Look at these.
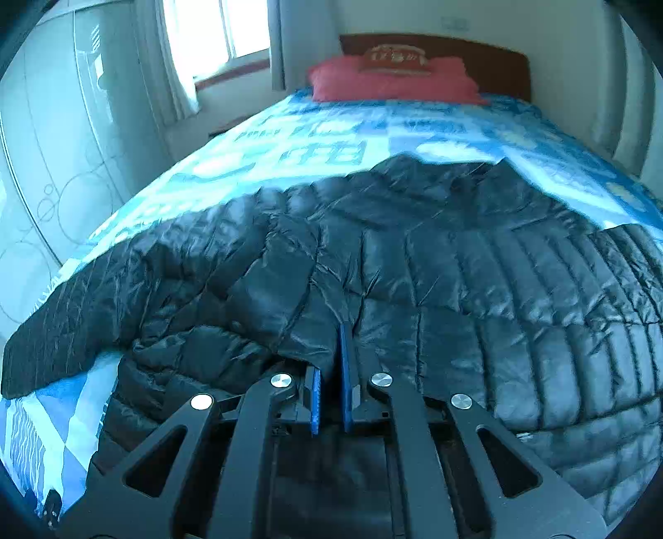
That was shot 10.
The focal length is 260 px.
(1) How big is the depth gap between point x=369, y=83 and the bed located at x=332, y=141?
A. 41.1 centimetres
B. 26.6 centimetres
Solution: A
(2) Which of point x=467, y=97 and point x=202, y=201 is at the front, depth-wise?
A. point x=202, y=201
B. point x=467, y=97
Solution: A
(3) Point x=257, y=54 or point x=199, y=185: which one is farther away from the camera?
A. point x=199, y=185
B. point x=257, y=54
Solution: B
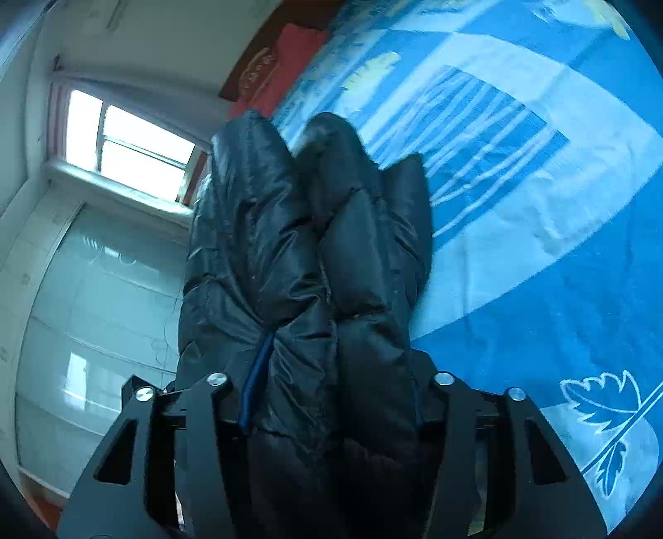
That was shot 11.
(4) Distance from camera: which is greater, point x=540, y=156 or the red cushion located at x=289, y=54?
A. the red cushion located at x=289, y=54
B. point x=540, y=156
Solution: A
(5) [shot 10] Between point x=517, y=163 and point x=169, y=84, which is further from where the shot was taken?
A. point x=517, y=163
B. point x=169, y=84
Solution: B
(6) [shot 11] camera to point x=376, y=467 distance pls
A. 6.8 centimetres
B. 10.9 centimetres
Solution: A
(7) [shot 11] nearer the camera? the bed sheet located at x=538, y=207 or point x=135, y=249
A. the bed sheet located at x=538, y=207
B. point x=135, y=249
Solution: A
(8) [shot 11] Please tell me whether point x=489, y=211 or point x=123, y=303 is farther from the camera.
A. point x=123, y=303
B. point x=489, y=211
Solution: A
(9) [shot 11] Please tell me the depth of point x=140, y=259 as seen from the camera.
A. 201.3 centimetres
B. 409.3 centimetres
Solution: A
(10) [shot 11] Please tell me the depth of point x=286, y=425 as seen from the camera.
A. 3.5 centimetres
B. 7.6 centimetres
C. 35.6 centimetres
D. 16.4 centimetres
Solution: B
